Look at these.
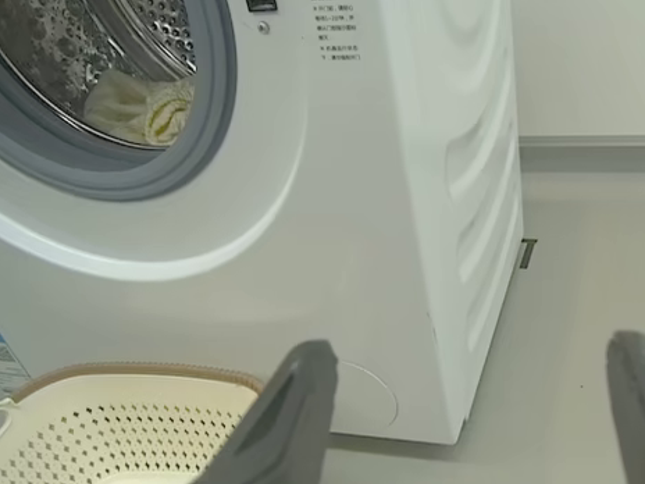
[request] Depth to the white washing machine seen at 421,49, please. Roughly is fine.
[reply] About 0.53 m.
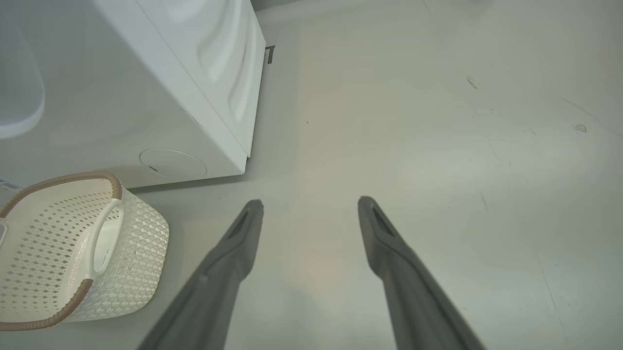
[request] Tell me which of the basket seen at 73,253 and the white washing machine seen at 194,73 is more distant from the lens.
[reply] The basket.
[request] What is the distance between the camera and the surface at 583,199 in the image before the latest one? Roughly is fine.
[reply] About 1.08 m.
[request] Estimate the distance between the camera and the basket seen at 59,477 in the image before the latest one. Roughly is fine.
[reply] About 0.76 m.
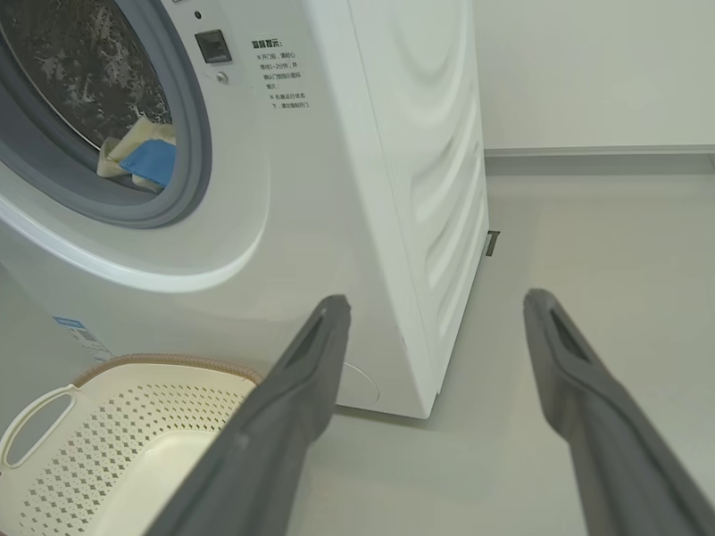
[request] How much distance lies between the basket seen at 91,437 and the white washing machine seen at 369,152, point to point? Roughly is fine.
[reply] About 0.52 m.
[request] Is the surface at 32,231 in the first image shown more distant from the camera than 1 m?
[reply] No.
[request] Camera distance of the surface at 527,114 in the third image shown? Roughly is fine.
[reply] About 0.87 m.
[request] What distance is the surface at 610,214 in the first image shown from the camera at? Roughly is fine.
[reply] About 1.03 m.
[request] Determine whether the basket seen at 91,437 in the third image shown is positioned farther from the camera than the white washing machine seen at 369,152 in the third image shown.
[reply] Yes.
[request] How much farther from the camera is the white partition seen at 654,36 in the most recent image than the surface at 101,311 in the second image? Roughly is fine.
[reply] 0.38 m.
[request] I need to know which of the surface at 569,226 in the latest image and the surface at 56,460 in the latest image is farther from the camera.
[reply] The surface at 569,226 in the latest image.
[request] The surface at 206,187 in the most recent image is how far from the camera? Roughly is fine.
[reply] About 0.44 m.
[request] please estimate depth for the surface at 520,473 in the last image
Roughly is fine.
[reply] About 0.49 m.
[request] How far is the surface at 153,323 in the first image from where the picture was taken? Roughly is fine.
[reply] About 0.74 m.
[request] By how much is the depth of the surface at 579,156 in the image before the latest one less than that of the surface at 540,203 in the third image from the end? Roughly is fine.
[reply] 0.74 m.
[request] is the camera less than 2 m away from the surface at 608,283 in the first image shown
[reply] Yes.
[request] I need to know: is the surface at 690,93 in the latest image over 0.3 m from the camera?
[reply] Yes.
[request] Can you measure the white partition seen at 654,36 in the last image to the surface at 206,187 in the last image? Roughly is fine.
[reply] About 0.78 m.
